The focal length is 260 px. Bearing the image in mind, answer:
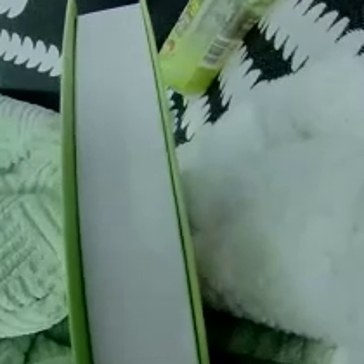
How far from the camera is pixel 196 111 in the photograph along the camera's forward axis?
28.7 cm

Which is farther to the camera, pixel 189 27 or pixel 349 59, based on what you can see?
pixel 189 27

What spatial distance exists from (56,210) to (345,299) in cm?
24.3

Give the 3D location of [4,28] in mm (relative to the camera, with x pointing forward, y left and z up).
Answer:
(284, 226, 211)

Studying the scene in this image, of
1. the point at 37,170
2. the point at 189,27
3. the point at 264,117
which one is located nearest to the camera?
the point at 264,117

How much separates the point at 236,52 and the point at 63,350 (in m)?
0.364

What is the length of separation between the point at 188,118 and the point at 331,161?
200 millimetres

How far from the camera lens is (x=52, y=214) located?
238mm

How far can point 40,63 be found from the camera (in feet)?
1.041

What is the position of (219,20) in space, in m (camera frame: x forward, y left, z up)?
(0.221, -0.034, 0.144)

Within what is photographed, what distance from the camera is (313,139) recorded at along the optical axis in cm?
13.9

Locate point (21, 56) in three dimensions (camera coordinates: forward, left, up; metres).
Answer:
(0.310, 0.212, 0.178)

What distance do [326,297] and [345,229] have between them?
0.031m

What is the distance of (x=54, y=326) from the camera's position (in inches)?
9.91

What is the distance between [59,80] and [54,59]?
30mm

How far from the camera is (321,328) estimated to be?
0.100m

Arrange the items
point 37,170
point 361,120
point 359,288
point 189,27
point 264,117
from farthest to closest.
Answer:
1. point 37,170
2. point 189,27
3. point 264,117
4. point 361,120
5. point 359,288

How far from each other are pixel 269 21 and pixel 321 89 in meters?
0.100

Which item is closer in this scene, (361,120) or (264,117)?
(361,120)

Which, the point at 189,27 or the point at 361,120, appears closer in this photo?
the point at 361,120

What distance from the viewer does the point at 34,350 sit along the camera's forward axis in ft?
0.738

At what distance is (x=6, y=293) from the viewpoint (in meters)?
0.202

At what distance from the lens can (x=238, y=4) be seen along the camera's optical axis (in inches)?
8.19
